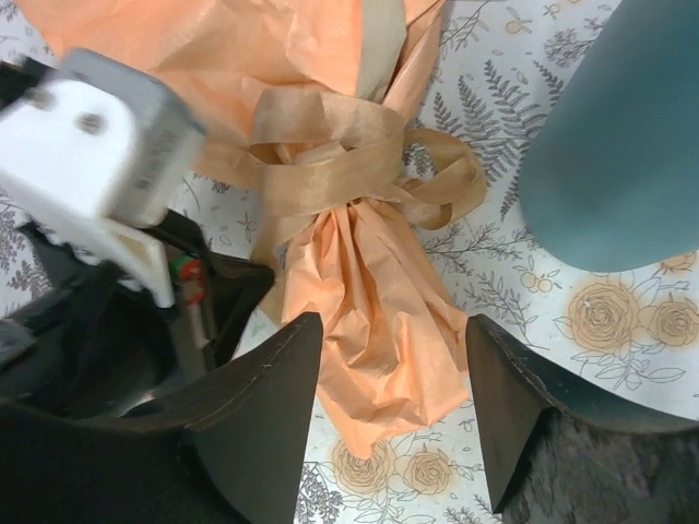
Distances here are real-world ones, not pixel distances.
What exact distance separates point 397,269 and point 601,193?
11.0 centimetres

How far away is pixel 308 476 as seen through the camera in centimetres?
30.1

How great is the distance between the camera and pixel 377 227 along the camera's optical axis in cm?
25.4

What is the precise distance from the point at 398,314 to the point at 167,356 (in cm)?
10.9

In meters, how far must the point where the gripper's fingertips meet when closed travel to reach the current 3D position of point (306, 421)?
0.04

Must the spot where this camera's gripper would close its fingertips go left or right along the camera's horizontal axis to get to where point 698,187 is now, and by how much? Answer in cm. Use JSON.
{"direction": "right", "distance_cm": 7.9}

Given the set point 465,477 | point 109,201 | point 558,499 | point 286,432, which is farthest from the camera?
point 465,477

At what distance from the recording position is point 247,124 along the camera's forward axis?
258mm

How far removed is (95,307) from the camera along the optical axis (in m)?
0.18

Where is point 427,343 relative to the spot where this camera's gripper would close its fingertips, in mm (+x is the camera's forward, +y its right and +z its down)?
(89, 26, 21)

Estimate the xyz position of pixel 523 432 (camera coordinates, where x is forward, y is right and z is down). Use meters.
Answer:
(0.082, 0.031, 0.031)

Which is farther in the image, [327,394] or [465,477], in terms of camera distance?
[465,477]

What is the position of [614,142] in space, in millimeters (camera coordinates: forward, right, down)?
(137, 81, -37)

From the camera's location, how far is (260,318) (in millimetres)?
315

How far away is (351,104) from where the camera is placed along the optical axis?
237 mm

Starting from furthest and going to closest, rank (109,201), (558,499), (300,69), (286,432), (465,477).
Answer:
1. (465,477)
2. (300,69)
3. (109,201)
4. (286,432)
5. (558,499)

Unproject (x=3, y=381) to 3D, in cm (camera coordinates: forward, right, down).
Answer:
(15.8, -10.8, 3.8)

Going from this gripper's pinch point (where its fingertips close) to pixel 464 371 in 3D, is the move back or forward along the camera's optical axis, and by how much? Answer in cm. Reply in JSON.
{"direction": "forward", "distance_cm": 9.1}

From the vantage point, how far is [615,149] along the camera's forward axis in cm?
13.8

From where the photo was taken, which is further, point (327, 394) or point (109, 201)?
point (327, 394)

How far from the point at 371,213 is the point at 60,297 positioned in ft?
0.48

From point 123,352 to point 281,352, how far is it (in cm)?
10.1

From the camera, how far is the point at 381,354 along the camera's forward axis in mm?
249

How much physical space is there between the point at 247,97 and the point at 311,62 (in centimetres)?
3.9

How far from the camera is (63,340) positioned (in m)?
0.17

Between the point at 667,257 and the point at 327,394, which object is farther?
the point at 327,394

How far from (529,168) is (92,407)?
22.4 cm
